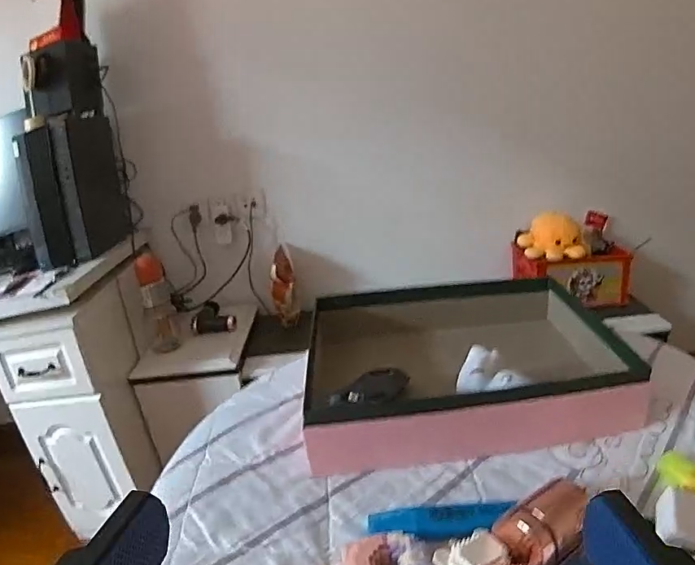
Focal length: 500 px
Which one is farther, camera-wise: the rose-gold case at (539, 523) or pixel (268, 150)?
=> pixel (268, 150)
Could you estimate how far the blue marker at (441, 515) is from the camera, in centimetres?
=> about 28.6 cm
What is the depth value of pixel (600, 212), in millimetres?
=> about 1454 mm
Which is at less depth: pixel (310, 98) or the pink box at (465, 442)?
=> the pink box at (465, 442)
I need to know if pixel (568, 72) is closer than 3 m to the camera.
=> yes
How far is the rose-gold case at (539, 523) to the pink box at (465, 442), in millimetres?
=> about 114 mm
